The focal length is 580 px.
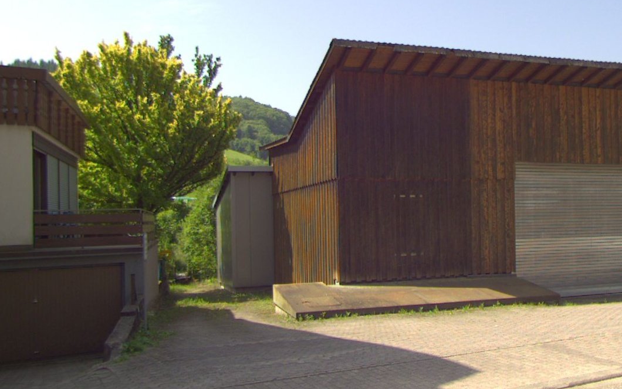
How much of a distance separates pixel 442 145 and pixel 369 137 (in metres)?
2.34

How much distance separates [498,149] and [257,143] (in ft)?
41.3

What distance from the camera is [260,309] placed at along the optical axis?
52.2ft

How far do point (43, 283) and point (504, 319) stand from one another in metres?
10.3

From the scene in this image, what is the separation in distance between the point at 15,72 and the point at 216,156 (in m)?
14.7

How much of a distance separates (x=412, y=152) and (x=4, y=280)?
10.8m

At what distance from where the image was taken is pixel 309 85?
17.9 metres

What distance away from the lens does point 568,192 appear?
18.7 m

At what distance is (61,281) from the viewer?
1392cm

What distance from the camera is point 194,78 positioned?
2588 cm

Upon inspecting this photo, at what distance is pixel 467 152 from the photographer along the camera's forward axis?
1739 cm

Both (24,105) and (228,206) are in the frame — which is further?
(228,206)

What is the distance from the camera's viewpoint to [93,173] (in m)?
25.6

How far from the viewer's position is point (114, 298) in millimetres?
14385

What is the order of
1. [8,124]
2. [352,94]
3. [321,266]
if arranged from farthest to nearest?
[321,266], [352,94], [8,124]

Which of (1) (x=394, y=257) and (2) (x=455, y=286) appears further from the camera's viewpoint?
(1) (x=394, y=257)

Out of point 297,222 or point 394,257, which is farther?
point 297,222

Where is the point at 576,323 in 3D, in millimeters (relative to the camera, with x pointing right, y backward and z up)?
(4160, -8668, -1935)

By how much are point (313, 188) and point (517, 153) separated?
6552 mm

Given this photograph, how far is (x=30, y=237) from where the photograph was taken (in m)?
13.8

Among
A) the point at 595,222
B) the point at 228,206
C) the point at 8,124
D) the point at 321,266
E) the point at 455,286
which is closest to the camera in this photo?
the point at 8,124

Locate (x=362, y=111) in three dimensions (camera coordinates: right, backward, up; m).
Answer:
(1.51, -16.63, 2.30)

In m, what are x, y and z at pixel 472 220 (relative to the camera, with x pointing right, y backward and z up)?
(5.01, -17.44, -0.77)
